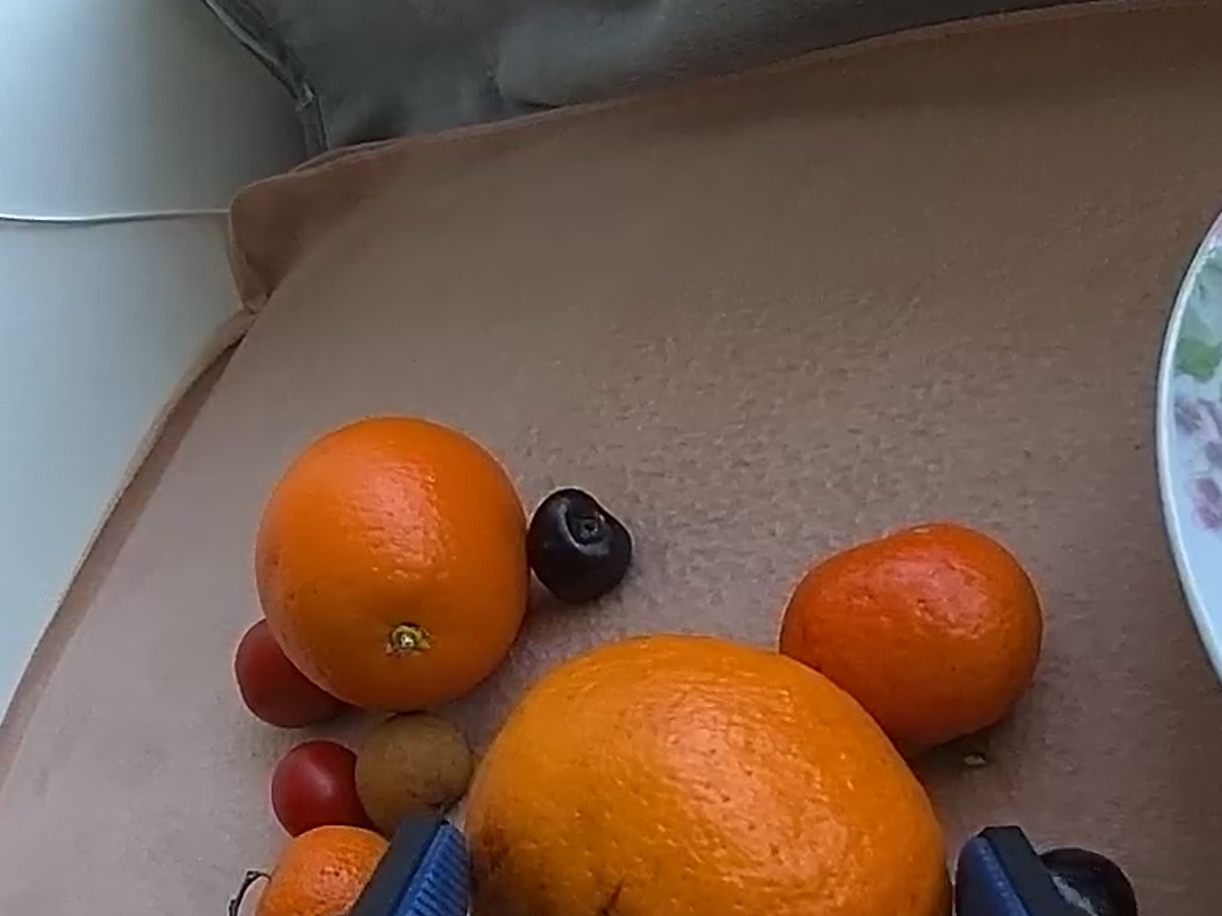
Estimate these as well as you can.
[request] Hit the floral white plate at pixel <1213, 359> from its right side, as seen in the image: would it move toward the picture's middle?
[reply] yes
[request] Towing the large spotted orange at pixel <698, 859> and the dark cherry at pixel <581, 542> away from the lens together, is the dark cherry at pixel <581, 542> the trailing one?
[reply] no
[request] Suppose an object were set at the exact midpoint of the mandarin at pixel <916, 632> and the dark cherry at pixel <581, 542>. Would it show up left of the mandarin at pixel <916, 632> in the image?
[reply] yes
